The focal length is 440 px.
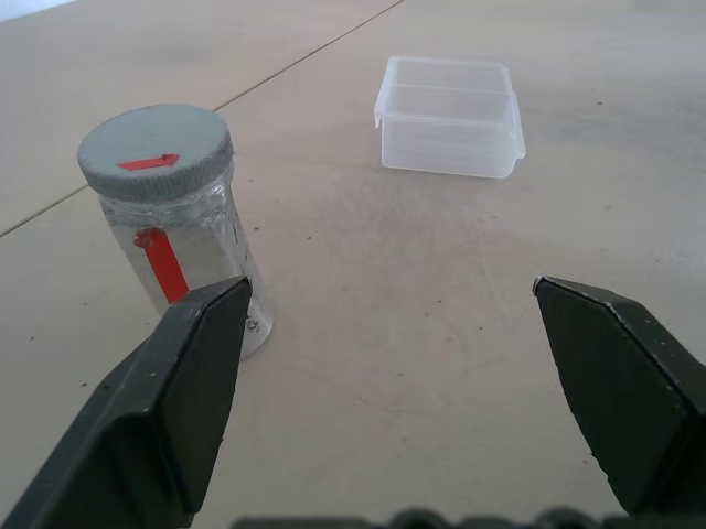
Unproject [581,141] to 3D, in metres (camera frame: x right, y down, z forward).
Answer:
(0.176, -0.096, 0.331)

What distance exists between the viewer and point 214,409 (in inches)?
3.03

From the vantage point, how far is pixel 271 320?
0.698 ft

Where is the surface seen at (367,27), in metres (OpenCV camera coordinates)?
(0.017, -0.281, 0.504)

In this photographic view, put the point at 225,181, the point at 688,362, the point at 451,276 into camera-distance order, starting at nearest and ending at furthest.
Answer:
1. the point at 688,362
2. the point at 225,181
3. the point at 451,276

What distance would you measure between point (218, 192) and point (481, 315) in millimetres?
137

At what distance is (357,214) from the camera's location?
272 millimetres

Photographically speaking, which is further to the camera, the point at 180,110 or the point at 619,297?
the point at 180,110

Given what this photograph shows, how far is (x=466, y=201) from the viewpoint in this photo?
0.282 m

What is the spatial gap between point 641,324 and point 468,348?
0.431 feet

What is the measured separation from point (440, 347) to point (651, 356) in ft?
0.450

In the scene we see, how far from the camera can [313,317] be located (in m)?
0.216

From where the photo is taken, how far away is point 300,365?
0.196 m

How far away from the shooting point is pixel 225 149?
0.480 ft

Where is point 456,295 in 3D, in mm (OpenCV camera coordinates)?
(53, 15, 224)

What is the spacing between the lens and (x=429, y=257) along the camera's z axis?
0.806 feet

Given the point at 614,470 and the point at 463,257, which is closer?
the point at 614,470

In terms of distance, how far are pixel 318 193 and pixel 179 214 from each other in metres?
0.149

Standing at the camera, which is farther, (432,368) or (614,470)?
(432,368)

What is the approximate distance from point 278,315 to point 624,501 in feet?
0.554

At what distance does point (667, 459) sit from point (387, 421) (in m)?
0.121

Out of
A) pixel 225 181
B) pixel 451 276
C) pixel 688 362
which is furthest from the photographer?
pixel 451 276

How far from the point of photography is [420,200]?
0.283 m
